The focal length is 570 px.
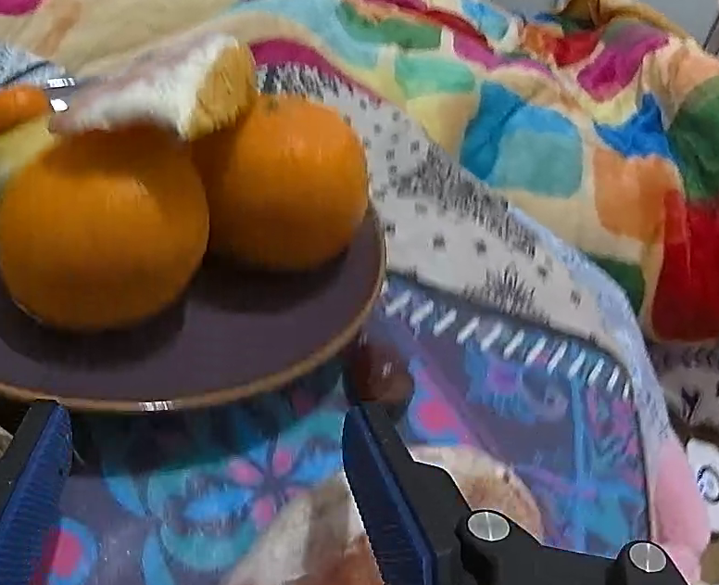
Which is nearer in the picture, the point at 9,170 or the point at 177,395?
the point at 177,395

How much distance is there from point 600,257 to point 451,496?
0.416 metres

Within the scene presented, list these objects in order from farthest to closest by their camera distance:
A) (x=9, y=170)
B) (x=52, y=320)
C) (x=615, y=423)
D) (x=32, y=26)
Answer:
(x=32, y=26) → (x=615, y=423) → (x=9, y=170) → (x=52, y=320)

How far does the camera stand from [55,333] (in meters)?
0.149

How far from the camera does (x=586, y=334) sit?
0.242m

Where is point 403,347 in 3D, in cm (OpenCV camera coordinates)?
(1.6, 1.9, 20.7)

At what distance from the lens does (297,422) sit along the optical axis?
0.556 ft

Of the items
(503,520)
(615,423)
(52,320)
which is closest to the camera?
(503,520)

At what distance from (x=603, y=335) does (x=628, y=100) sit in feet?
1.817

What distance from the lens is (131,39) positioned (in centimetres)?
42.7

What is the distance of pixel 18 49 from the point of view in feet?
1.220

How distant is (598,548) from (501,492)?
5.3cm

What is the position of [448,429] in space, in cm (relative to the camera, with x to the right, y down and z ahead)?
(3.1, 4.5, 18.6)

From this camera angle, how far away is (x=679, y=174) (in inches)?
20.87

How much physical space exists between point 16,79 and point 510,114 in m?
0.434

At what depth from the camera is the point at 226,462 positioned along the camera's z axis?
151 mm

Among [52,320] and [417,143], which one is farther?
[417,143]

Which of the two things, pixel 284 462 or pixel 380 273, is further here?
pixel 380 273

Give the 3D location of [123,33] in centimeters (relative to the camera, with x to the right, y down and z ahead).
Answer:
(-19.2, -22.5, 42.6)

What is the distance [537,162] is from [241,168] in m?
0.380

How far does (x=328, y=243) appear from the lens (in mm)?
185

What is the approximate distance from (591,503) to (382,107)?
1.012 feet

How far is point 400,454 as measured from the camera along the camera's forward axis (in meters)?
0.101
